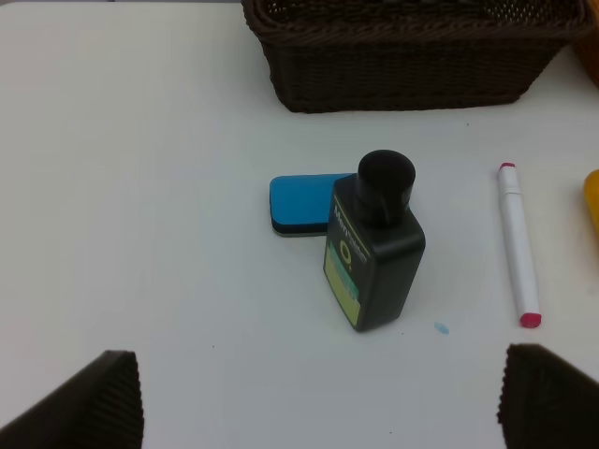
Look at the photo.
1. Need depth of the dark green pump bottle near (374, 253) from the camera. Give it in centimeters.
32.2
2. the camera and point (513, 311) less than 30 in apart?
yep
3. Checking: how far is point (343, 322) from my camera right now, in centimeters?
40.5
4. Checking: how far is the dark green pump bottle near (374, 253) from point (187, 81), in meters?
0.306
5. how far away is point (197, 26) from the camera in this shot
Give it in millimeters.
589
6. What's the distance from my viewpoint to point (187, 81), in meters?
0.540
